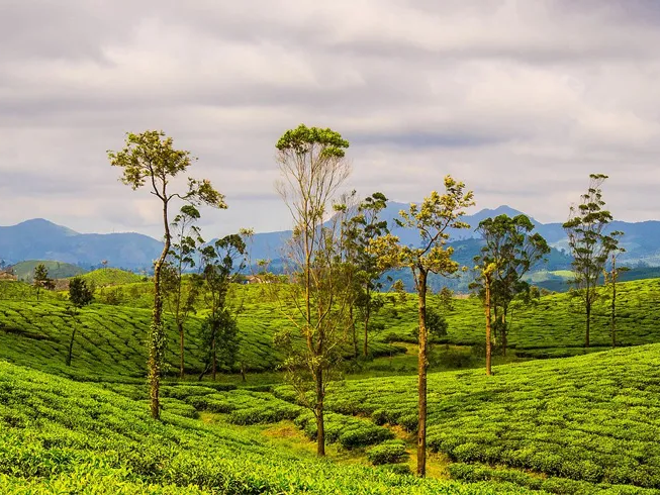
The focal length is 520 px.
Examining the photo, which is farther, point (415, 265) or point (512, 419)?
point (512, 419)

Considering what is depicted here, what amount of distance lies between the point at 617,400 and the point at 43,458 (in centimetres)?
3593

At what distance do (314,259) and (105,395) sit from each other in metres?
18.5

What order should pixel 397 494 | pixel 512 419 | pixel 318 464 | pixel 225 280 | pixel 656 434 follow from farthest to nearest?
pixel 225 280
pixel 512 419
pixel 656 434
pixel 318 464
pixel 397 494

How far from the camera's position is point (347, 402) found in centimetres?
4621

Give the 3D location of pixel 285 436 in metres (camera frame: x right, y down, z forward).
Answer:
(-3.36, 14.33, 39.33)

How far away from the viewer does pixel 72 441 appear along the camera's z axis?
19125 mm

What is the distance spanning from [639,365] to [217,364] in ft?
169

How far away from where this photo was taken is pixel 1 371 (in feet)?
108

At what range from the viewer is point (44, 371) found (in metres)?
48.2

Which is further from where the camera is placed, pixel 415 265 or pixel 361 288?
pixel 361 288

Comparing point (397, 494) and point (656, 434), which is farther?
point (656, 434)

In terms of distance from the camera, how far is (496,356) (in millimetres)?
77875

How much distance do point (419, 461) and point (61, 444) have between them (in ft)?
54.4

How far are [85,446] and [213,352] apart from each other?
48034 mm

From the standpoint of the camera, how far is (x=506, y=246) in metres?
69.8

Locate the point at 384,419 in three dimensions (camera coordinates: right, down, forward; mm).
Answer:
(4311, 13597, 41009)

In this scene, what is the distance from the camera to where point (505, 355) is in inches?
2994

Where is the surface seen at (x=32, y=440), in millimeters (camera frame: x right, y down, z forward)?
(-9924, 6467, 17424)

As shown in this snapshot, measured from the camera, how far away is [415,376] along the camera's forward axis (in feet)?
192

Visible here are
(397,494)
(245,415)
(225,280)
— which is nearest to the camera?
(397,494)

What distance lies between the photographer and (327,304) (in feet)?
106

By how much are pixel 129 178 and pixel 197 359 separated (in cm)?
4866
